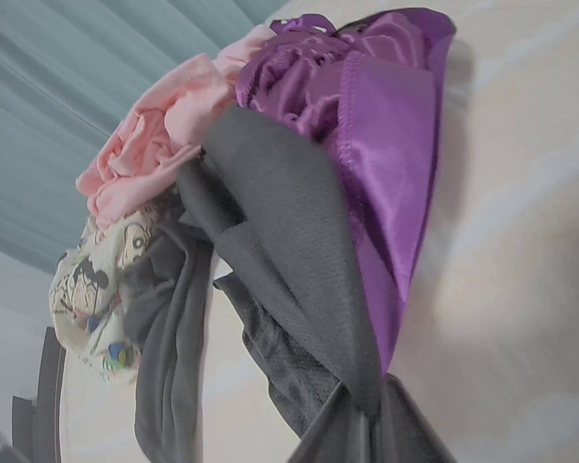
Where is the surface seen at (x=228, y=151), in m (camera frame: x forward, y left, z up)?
(0.134, 0.032, 0.040)

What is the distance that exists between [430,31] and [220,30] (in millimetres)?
1417

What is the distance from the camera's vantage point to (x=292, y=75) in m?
0.132

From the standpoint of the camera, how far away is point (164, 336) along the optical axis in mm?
190

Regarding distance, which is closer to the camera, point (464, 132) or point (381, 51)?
point (464, 132)

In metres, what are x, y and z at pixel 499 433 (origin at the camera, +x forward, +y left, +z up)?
(0.050, -0.060, -0.064)

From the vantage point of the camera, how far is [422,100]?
91 mm

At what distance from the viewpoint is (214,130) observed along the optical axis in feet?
0.523

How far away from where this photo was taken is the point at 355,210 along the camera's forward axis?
0.093 m

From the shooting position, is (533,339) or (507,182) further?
(507,182)

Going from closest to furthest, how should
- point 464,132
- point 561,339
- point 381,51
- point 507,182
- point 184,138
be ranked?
point 561,339 → point 507,182 → point 464,132 → point 381,51 → point 184,138

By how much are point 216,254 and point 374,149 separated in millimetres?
162

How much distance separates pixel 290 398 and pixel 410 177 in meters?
0.104

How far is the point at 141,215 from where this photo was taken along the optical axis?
0.205m

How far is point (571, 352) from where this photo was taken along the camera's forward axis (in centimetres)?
4.4

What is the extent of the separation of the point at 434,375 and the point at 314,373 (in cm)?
4.8

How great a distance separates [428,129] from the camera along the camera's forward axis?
0.290ft

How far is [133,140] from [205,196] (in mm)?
102

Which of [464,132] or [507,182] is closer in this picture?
[507,182]

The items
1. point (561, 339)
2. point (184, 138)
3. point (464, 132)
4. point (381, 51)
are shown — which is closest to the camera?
point (561, 339)

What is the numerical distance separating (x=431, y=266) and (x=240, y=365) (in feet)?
0.394

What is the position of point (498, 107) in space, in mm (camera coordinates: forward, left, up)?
(95, -98, 64)

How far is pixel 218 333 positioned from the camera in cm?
17.3
